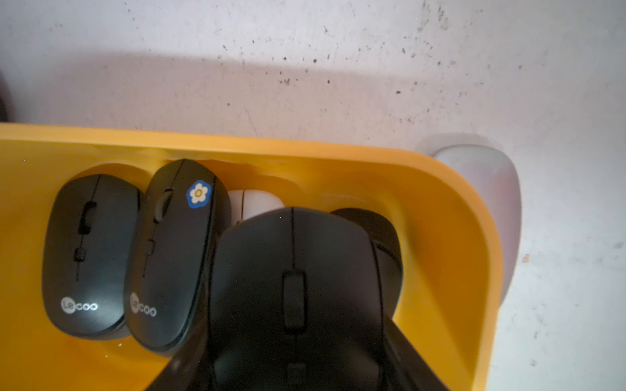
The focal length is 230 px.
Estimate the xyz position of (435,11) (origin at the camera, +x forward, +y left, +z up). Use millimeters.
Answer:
(147, -77, 108)

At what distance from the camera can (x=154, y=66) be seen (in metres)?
0.141

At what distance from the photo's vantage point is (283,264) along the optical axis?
0.240 ft

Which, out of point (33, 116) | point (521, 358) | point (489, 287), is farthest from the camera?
point (521, 358)

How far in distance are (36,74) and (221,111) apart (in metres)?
0.121

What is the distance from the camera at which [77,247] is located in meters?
0.121

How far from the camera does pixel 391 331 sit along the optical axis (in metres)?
0.080

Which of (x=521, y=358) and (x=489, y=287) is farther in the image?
(x=521, y=358)

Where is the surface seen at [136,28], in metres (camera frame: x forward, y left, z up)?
(0.138, 0.112, 0.099)

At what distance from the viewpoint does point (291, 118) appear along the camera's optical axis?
0.490 feet

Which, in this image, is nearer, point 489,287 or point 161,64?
point 489,287

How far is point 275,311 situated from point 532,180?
19.2cm

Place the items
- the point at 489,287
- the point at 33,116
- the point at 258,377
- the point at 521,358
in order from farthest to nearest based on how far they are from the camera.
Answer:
1. the point at 521,358
2. the point at 33,116
3. the point at 489,287
4. the point at 258,377

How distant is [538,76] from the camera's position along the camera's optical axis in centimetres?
15.5

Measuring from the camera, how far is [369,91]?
0.493 feet

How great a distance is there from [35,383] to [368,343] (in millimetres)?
203

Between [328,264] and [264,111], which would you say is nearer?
[328,264]

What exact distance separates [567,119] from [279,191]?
0.197 m

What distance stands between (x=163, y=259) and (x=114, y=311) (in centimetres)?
5.7

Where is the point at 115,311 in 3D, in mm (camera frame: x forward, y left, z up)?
(123, 113, -62)

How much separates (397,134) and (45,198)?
21.9cm

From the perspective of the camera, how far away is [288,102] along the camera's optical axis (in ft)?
0.486

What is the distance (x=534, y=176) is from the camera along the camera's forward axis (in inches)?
6.41
